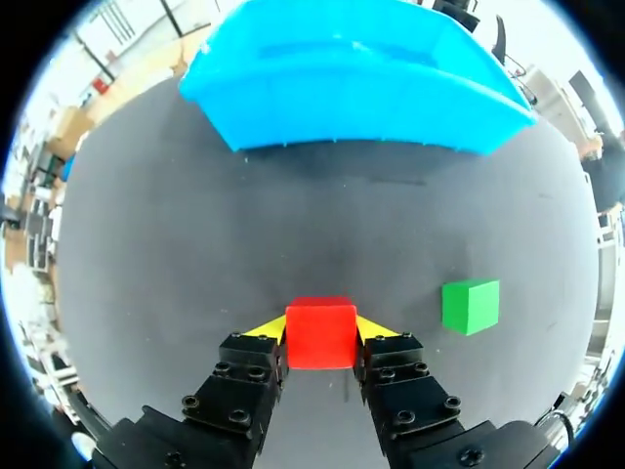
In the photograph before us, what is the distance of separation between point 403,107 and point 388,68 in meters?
0.03

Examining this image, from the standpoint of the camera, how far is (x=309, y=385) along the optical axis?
11.0 cm

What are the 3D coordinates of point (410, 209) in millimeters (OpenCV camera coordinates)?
(59, -20, 126)

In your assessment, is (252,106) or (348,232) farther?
(348,232)

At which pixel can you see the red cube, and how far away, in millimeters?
(320,334), 85 millimeters

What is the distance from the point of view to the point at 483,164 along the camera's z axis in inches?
5.30

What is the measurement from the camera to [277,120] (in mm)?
105

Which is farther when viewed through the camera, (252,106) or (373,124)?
(373,124)

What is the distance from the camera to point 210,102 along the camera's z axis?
76mm

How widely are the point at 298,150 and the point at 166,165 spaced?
112mm

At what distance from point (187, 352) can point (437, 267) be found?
0.19m

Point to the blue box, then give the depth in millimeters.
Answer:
(352,68), 67 millimeters

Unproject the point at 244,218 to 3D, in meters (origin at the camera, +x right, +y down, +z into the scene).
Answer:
(-0.048, -0.013, 0.123)

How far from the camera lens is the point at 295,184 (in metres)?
0.13

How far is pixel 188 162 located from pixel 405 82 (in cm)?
15.4

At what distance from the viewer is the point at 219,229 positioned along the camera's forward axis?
0.399 feet

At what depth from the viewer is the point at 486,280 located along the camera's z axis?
0.10 meters

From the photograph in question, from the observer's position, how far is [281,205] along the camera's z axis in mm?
125
